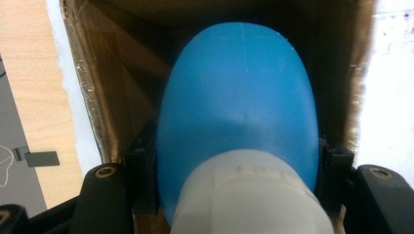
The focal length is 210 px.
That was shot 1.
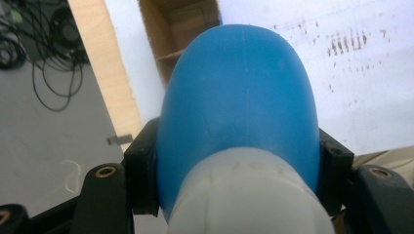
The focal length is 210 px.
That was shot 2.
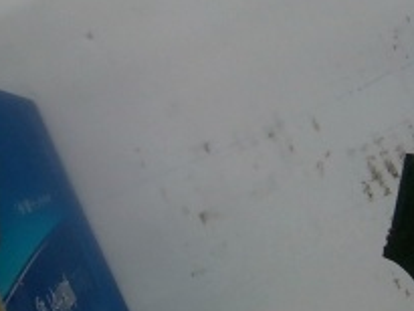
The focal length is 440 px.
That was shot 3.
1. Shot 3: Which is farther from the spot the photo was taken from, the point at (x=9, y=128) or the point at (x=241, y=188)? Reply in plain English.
Of the point at (x=9, y=128) and the point at (x=241, y=188), the one sitting further away is the point at (x=241, y=188).
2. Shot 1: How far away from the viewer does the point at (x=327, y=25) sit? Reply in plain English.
Measured from the camera, the point at (x=327, y=25) is 3.5 inches away.
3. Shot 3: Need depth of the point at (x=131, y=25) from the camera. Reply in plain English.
The distance from the camera to the point at (x=131, y=25) is 12.2 inches.
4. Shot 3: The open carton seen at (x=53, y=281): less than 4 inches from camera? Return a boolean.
False
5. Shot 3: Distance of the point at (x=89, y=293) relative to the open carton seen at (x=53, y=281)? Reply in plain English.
The straight-line distance between the open carton seen at (x=53, y=281) and the point at (x=89, y=293) is 1.9 inches.
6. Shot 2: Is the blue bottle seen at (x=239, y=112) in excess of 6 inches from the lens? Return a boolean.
False
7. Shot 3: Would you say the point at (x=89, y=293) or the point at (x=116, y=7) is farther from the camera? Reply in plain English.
Of the point at (x=89, y=293) and the point at (x=116, y=7), the more remote from the camera is the point at (x=116, y=7).
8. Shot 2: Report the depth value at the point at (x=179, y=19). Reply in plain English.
Judging by eye, the point at (x=179, y=19) is 16.7 inches from the camera.
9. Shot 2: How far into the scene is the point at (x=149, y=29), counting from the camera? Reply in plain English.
Looking through the camera, the point at (x=149, y=29) is about 11.5 inches away.
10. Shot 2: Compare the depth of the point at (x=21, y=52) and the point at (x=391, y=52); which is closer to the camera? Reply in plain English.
From the camera's viewpoint, the closer of the point at (x=21, y=52) and the point at (x=391, y=52) is the point at (x=391, y=52).
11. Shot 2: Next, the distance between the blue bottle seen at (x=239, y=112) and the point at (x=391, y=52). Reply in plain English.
The distance of the blue bottle seen at (x=239, y=112) from the point at (x=391, y=52) is about 19.3 inches.
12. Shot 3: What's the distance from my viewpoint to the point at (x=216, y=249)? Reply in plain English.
From the lens, the point at (x=216, y=249) is about 12.6 inches away.
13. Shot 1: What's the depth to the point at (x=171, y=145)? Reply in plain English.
Judging by eye, the point at (x=171, y=145) is 2.9 inches from the camera.
